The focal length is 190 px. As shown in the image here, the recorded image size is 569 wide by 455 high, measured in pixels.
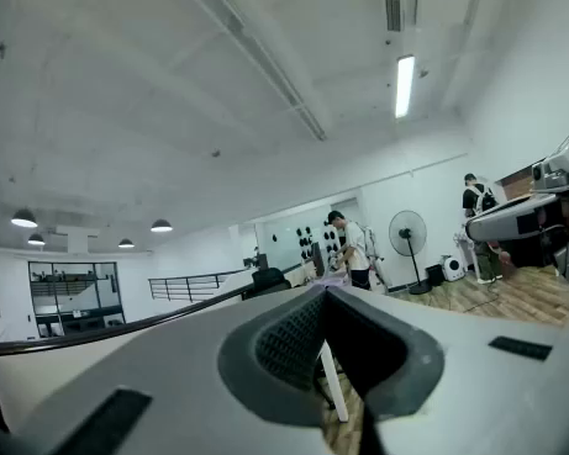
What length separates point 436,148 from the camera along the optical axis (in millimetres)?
2583

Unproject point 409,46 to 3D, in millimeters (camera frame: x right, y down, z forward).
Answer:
(1503, -2299, 1339)

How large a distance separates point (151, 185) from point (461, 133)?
7.257 m

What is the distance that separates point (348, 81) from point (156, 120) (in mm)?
3188

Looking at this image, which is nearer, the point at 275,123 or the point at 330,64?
the point at 330,64

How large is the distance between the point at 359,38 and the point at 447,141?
2.583 meters

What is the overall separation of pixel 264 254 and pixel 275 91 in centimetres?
350.0

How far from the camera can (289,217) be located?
6196mm

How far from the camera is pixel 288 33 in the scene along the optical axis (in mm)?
1421

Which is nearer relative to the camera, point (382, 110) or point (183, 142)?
point (382, 110)

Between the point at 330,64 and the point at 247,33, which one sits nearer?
the point at 247,33

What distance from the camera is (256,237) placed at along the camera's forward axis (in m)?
6.224

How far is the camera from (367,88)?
2.280 meters

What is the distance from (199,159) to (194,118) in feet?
4.805

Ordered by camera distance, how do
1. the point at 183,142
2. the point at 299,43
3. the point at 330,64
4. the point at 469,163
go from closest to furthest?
1. the point at 299,43
2. the point at 330,64
3. the point at 469,163
4. the point at 183,142

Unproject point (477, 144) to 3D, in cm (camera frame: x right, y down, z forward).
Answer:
(341.7, -138.0, 203.0)

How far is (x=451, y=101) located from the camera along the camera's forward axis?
216.6cm

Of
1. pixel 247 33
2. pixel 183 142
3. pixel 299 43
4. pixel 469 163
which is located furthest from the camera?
pixel 183 142

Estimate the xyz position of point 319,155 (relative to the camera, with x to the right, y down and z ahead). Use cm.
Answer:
(71.2, -152.8, 373.0)

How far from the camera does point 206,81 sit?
208.2cm

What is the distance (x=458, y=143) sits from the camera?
92.32 inches

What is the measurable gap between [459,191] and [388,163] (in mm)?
1503

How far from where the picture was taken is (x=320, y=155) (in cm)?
372.0
